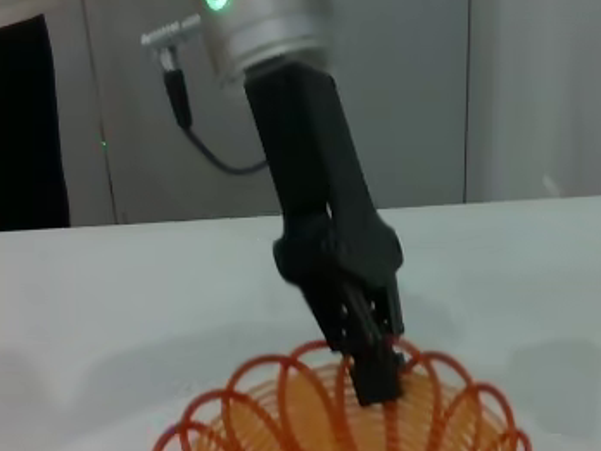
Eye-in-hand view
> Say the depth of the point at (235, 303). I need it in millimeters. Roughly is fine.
662 mm
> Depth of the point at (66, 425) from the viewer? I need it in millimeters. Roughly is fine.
542 mm
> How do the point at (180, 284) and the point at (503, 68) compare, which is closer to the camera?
the point at (180, 284)
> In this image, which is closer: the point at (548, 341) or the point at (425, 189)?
the point at (548, 341)
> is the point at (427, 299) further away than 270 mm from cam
yes
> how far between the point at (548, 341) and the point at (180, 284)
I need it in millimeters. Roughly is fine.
239 mm
